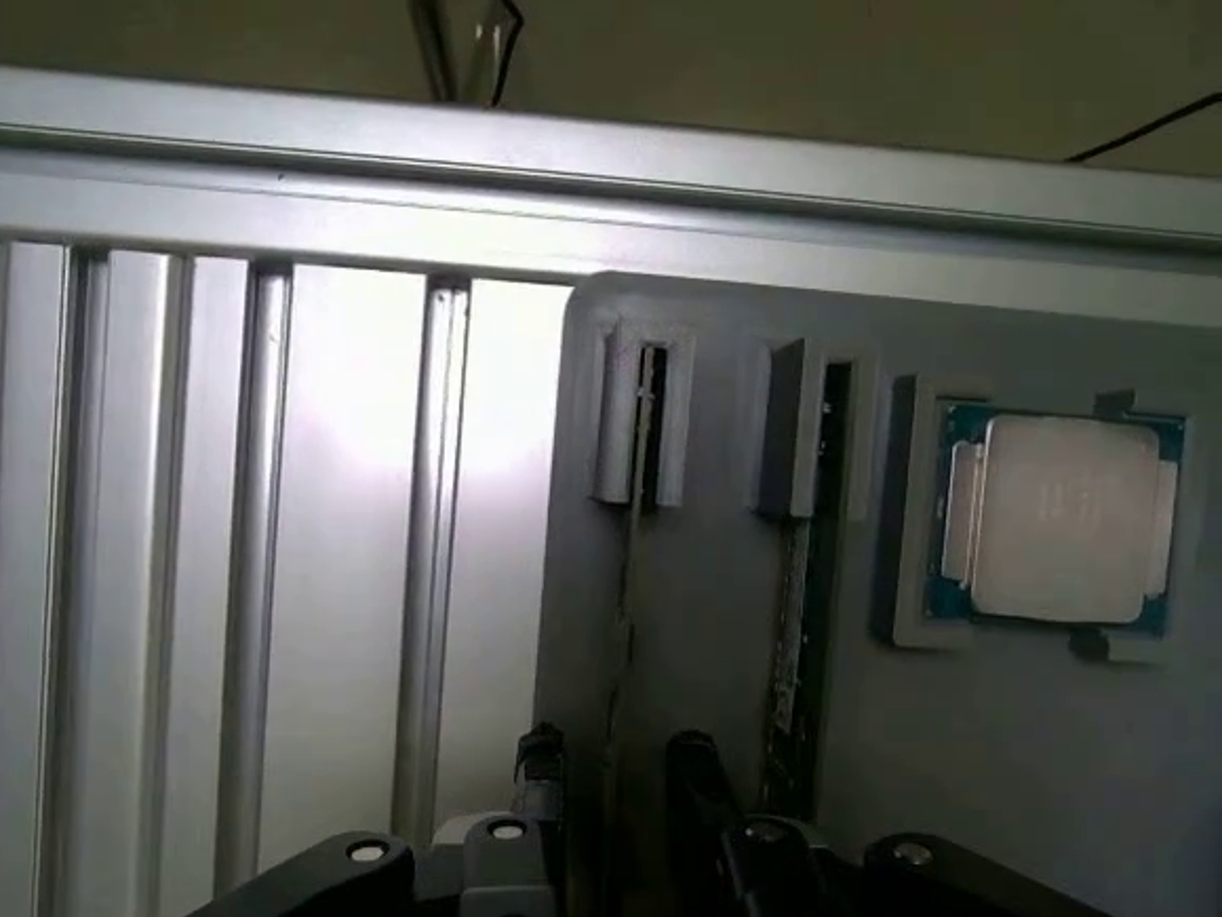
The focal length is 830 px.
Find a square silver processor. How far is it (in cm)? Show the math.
Location: (1060, 506)
Endpoints: (949, 508), (1169, 530)
Span in pixels = √((1169 - 949)² + (530 - 508)²) = 221 px
Real span ≈ 4.8 cm
Depth = focal length × real span / span in pixels = 830 × 4.8 / 221 = 18.0 cm
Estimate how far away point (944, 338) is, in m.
0.180
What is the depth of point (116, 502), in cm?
18.4
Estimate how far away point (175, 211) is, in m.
0.181
